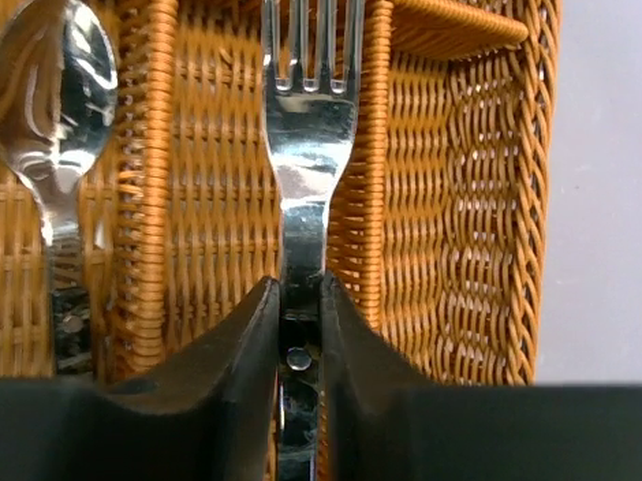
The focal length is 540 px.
In the real scene, point 349,368 and point 495,451 are separated by 54 millimeters, point to point.
The image puts point 489,104 at a depth of 275 millimeters.
From the lens, point 235,78 is about 225 millimeters away.
Point 624,21 is at a depth of 298 millimeters.
Taking depth into account, point 624,21 and point 612,228 are 118 millimeters apart.
